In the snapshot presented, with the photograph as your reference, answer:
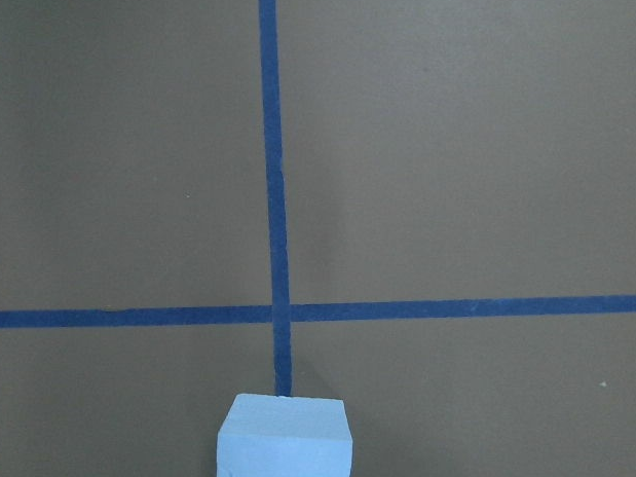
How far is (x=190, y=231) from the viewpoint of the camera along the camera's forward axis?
27.2cm

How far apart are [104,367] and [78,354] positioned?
17 mm

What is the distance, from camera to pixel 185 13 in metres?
0.274

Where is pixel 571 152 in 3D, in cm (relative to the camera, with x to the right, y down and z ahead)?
(14.6, -4.9, 27.4)

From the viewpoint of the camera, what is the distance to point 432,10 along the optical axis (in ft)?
0.905

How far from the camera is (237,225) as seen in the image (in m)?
0.272

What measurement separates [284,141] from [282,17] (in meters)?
0.072

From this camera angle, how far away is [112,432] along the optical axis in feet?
0.884

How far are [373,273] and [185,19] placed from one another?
184 millimetres

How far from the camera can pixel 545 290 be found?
0.272 m

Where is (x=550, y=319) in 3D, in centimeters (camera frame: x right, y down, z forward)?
(13.3, 4.6, 27.2)

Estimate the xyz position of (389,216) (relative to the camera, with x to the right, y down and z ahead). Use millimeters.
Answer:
(41, -13, 273)

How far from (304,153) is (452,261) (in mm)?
105

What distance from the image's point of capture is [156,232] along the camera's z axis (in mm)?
272

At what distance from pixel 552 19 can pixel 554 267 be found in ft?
0.475

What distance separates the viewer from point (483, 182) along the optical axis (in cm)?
27.3

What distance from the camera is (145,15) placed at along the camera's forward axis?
27.4 cm

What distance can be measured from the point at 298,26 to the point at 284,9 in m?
0.013
